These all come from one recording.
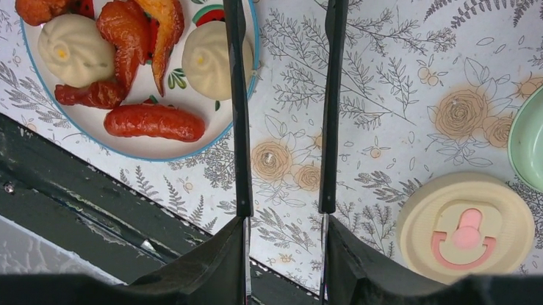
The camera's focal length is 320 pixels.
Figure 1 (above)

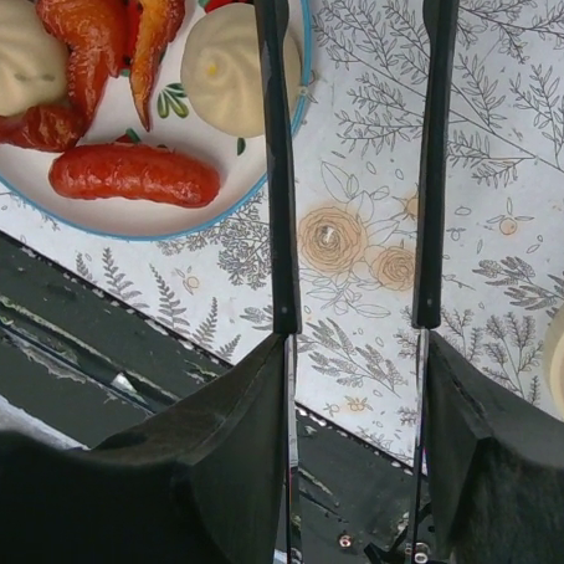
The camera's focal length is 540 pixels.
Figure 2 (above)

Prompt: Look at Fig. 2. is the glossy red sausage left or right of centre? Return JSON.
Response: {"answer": "left"}

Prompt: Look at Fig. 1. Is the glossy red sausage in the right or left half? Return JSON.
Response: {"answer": "left"}

